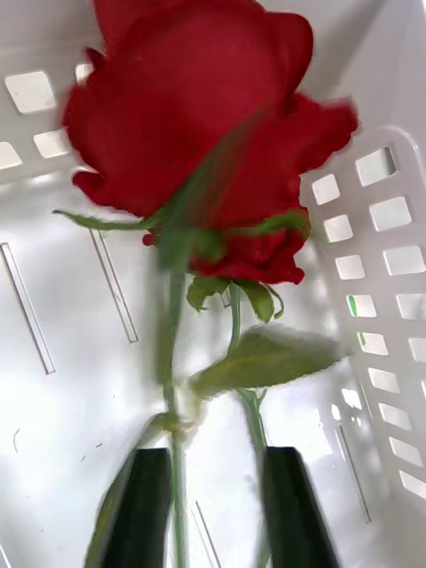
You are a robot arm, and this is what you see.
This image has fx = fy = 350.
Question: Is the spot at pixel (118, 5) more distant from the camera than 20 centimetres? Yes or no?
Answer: No

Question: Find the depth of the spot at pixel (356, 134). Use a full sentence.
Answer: Seen from the camera, the spot at pixel (356, 134) lies at a depth of 17.6 centimetres.

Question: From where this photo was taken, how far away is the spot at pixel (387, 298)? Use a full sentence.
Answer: In this image, the depth of the spot at pixel (387, 298) is roughly 19.4 centimetres.

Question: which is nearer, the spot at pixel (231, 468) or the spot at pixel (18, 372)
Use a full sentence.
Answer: Of the spot at pixel (231, 468) and the spot at pixel (18, 372), nearest the camera position is the spot at pixel (18, 372).

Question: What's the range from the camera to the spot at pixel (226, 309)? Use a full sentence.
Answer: Seen from the camera, the spot at pixel (226, 309) lies at a depth of 21.2 centimetres.

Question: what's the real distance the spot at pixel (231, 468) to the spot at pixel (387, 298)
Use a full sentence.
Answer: Between the spot at pixel (231, 468) and the spot at pixel (387, 298), the distance is 13.6 centimetres.

